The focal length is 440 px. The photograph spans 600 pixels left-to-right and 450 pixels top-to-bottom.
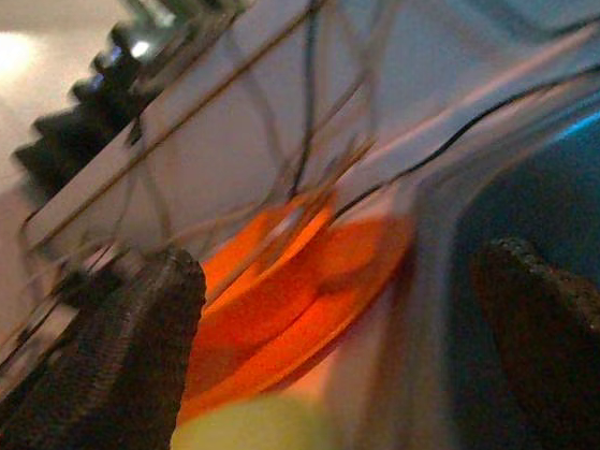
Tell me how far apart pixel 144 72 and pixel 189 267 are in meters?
0.455

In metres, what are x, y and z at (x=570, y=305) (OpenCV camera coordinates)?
(0.043, 0.013, 0.068)

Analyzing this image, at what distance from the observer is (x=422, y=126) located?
0.464 meters

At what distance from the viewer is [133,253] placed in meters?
0.646

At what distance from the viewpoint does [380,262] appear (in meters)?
0.307

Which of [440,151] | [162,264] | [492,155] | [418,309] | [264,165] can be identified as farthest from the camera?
[264,165]

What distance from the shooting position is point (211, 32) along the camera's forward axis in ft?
1.483

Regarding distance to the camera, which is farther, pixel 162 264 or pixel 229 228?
pixel 229 228

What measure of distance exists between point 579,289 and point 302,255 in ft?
0.750

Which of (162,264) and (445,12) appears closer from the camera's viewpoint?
(162,264)

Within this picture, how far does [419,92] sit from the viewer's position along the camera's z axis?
0.447 metres

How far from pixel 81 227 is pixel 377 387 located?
0.652 metres

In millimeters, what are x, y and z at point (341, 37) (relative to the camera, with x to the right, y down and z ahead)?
(41, -186, 431)

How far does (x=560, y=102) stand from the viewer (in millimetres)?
372

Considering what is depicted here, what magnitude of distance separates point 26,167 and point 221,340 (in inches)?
24.71

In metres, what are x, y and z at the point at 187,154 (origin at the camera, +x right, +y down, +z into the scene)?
(-0.146, -0.090, 0.558)

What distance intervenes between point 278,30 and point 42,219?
1.756ft

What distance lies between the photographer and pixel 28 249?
2.459 ft

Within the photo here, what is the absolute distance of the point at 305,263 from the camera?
1.038ft

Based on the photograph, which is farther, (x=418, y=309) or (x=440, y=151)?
(x=440, y=151)

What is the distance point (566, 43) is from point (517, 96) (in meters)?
0.056

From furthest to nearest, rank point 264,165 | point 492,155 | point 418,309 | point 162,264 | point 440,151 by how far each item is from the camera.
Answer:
point 264,165
point 440,151
point 492,155
point 418,309
point 162,264

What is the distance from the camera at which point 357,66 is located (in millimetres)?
442
